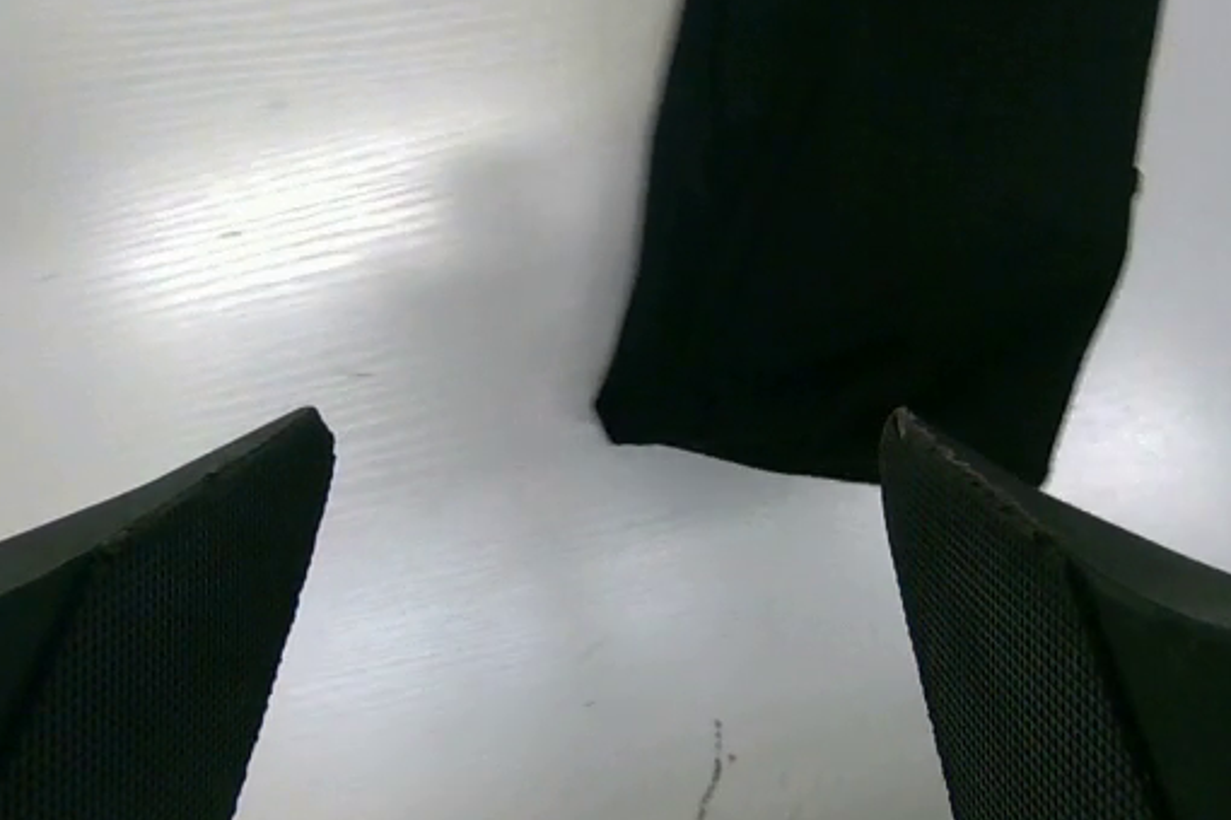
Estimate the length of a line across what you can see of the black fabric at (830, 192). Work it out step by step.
Actual span ~ 17.2 cm
Edges: (652, 160), (1125, 245)
Apparent span = sqrt((1125 - 652)**2 + (245 - 160)**2) = 481 px
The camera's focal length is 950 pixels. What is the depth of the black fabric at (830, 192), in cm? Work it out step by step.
Distance from the camera = focal length * actual span / apparent span = 950 * 17.2 / 481 = 34.0 cm
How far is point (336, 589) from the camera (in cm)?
31.7
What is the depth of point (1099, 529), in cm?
9.6
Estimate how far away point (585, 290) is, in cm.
31.9
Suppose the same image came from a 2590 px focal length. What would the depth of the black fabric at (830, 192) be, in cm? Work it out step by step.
Distance from the camera = focal length * actual span / apparent span = 2590 * 17.2 / 481 = 92.6 cm
